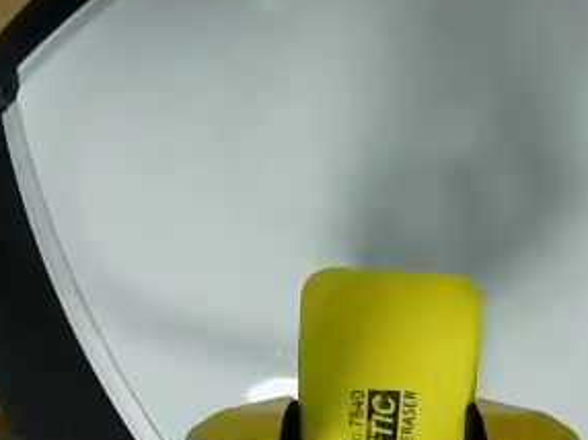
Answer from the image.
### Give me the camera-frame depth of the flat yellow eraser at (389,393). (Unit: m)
about 0.092 m

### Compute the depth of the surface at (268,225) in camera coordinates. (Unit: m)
about 0.191 m

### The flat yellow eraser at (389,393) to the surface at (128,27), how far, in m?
about 0.220 m

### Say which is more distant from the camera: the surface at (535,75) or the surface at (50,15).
the surface at (50,15)

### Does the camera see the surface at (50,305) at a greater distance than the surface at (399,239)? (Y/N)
Y

